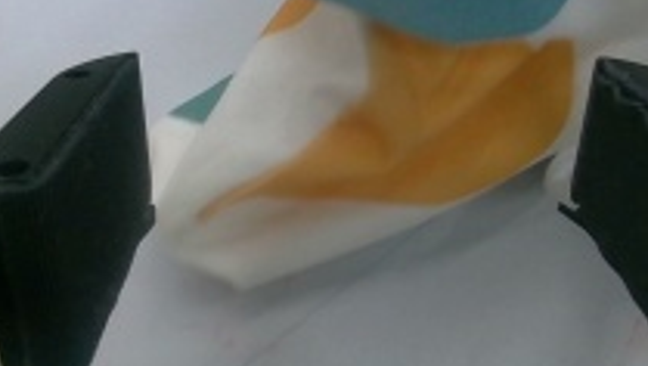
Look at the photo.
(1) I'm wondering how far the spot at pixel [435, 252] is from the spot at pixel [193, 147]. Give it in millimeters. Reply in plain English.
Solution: The spot at pixel [435, 252] lies at a distance from the spot at pixel [193, 147] of about 111 mm.
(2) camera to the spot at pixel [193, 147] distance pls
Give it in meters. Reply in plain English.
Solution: The spot at pixel [193, 147] lies at roughly 0.233 m from the camera.
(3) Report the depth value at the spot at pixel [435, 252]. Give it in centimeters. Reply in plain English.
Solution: From the lens, the spot at pixel [435, 252] is about 28.1 cm away.
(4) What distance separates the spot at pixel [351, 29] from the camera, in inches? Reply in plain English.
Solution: From the lens, the spot at pixel [351, 29] is about 8.5 in away.
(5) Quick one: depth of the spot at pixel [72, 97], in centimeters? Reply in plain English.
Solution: From where the picture was taken, the spot at pixel [72, 97] is about 9.3 cm away.
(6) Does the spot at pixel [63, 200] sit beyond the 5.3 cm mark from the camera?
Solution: yes
